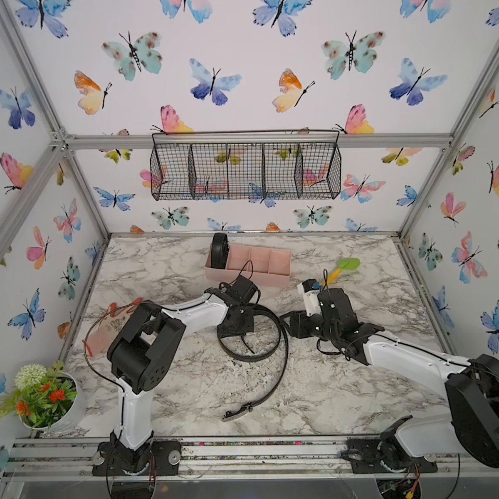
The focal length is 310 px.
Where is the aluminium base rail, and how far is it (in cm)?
(302, 457), 76.6 cm
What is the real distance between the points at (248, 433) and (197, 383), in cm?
18.7
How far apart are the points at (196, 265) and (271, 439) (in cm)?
61.0
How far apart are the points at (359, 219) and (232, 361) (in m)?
0.733
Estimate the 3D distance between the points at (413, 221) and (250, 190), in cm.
63.4
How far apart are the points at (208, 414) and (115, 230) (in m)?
0.811
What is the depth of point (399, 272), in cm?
111.8
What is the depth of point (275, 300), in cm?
104.3
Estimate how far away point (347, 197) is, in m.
1.160
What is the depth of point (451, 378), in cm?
46.5
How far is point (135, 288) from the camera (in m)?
1.075
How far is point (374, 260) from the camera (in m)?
1.152
